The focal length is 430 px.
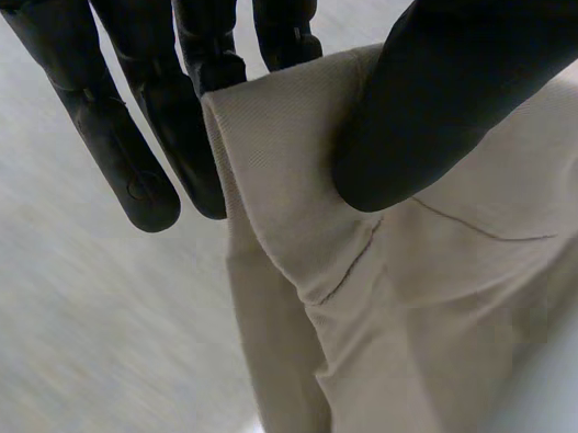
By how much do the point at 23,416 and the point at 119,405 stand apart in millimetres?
105

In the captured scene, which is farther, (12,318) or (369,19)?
(369,19)

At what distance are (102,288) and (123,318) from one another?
4.6cm

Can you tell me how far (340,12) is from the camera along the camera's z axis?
2.636ft

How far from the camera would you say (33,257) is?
532 mm

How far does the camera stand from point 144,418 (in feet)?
1.697

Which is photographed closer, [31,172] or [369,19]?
[31,172]

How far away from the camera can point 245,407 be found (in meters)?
0.572

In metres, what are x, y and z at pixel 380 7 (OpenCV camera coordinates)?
(0.174, -0.404, 0.842)

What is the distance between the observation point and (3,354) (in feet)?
1.628

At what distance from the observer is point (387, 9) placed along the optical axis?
847 mm

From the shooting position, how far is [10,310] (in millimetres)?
509

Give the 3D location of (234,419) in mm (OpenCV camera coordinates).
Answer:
(-73, 271, 564)

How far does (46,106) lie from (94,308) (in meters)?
0.296

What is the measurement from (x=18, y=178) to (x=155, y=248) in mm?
204

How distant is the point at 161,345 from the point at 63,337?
0.120 meters

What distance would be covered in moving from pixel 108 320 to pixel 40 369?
0.094 metres

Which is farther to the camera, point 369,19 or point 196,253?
point 369,19

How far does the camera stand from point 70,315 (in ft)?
1.701

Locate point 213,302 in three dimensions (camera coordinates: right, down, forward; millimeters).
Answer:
(-105, 119, 590)

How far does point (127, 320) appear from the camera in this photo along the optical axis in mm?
539
